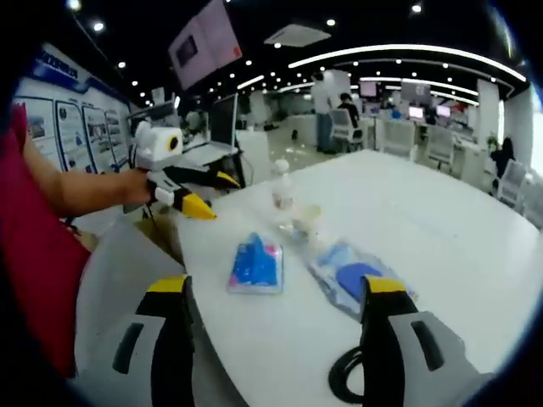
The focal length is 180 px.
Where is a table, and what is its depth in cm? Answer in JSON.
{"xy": [424, 203], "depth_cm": 46.9}
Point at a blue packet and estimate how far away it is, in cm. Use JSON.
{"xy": [254, 263], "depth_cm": 33.4}
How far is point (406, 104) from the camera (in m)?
2.204
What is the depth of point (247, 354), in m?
0.197
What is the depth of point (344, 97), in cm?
265.3
